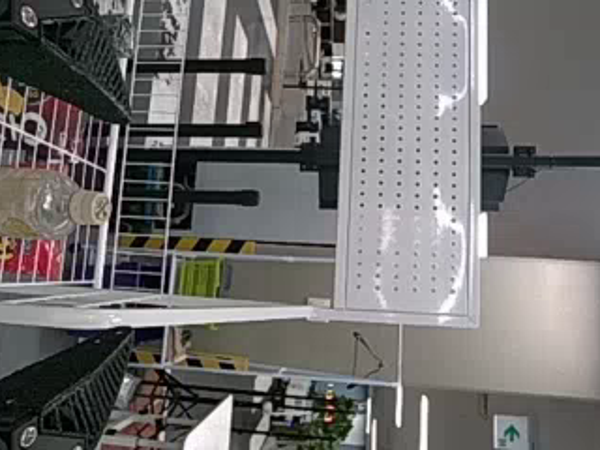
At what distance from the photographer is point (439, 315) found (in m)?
0.54

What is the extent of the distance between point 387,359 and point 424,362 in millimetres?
198

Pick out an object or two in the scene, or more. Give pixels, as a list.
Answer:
- clear bottle [21, 201]

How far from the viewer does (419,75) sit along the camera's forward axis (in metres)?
0.58

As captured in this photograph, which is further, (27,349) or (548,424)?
(548,424)

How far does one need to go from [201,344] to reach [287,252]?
0.68m

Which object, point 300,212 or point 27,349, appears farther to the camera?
point 300,212

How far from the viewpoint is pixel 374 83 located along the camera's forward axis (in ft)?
1.91

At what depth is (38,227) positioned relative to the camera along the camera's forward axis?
1.143 ft

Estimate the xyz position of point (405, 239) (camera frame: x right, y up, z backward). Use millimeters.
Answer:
(143, -19, -555)

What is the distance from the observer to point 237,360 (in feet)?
6.93

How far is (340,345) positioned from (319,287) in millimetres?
315

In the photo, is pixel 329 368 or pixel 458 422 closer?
pixel 329 368

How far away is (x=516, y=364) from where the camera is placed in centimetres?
203.4

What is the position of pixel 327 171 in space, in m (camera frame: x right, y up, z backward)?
(0.102, 0.200, -1.534)

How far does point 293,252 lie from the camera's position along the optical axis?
7.401ft

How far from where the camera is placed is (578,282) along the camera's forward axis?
207.1 cm

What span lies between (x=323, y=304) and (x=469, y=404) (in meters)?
1.67
